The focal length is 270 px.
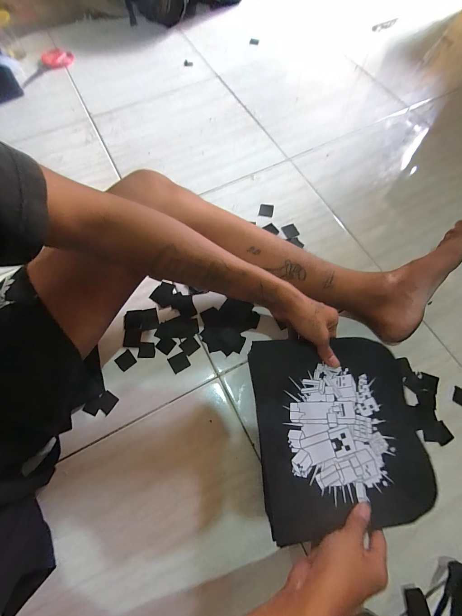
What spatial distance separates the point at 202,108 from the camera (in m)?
0.763

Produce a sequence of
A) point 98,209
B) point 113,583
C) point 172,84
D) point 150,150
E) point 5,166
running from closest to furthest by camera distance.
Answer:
point 5,166 < point 98,209 < point 113,583 < point 150,150 < point 172,84

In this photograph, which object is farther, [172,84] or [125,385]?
[172,84]

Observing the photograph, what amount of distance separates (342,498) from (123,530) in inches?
12.77

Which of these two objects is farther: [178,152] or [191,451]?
[178,152]

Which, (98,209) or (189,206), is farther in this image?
(189,206)

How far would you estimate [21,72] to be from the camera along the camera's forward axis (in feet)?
2.674

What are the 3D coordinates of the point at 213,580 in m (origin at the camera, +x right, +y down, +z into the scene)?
(-0.025, 0.390, 0.382)

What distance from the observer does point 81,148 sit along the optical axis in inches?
28.56

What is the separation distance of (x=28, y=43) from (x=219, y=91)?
24.81 inches

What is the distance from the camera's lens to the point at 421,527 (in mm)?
401

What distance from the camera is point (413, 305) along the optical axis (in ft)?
1.543

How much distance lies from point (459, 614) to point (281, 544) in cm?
27.8

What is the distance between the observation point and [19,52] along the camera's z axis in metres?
0.815

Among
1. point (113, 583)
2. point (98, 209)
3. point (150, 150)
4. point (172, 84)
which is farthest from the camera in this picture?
point (172, 84)

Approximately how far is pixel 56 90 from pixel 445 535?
134.9 centimetres

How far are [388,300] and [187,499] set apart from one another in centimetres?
46.6

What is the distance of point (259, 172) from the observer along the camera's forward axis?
2.216ft

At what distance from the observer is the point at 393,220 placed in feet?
2.084

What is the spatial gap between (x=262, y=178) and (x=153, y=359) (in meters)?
0.502

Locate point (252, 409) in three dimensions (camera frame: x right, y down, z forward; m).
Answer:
(0.037, 0.173, 0.457)

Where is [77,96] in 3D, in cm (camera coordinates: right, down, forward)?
(-44.3, -61.2, 77.3)

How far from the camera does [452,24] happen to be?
997 mm
